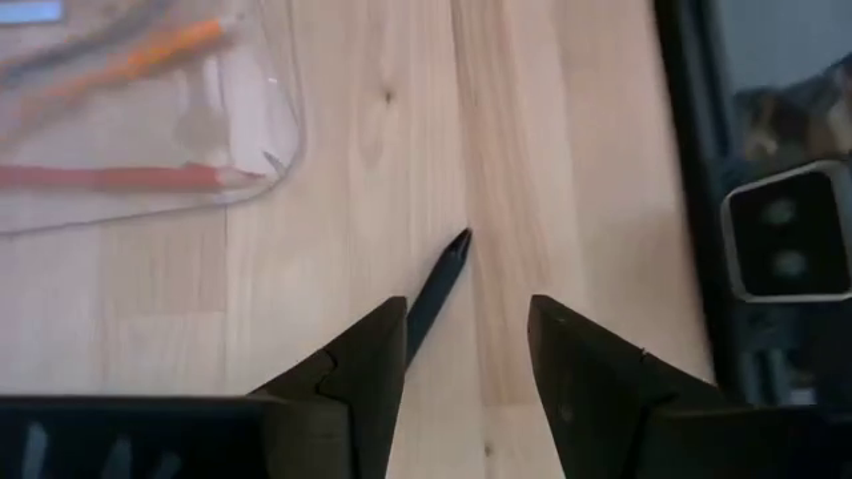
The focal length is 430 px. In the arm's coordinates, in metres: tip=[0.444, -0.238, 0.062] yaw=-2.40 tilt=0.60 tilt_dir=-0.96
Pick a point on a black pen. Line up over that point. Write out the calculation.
Black pen: pixel (447, 268)
Going straight down, the gripper lands at: (442, 330)
Error right in the image ≈ 0.002 m
Error up in the image ≈ 0.024 m
Image right, in the arm's axes = (cos(yaw), sin(yaw)) = (cos(-2.40), sin(-2.40)) = (-0.737, -0.675)
Image up, in the arm's axes = (-sin(yaw), cos(yaw)) = (0.675, -0.737)
Move = error right · image right + error up · image up = 0.002 · (-0.737, -0.675) + 0.024 · (0.675, -0.737) = (0.015, -0.019) m
Target = tip + move = (0.444, -0.238) + (0.015, -0.019) = (0.459, -0.257) m
Length of the move = √(0.015² + (-0.019)²) = 0.024 m
Lined up before moving (within 0.02 m)? 0.024 ≥ 0.02, so no
